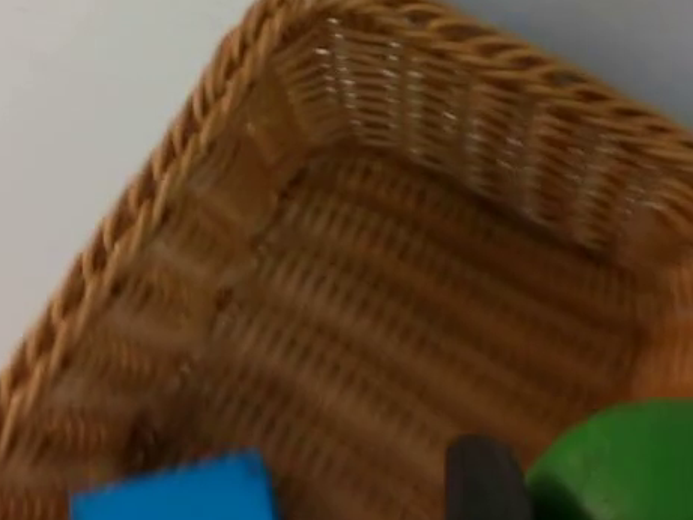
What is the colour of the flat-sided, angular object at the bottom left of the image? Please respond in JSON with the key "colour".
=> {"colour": "blue"}
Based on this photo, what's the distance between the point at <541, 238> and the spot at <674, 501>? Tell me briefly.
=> Best guess: 223 mm.
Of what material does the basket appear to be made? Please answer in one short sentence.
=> The basket appears to be made of woven wicker or a similar material.
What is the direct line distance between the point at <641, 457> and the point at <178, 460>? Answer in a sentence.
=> I'd say 206 mm.
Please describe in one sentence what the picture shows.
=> The picture shows a close, slightly blurred view into a brown woven basket on a pale surface, with a blue angular object at the bottom left and a rounded green object beside a dark one at the bottom right.
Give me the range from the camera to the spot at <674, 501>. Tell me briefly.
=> Roughly 107 mm.
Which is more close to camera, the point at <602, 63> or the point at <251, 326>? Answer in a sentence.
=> The closer one is the point at <251, 326>.
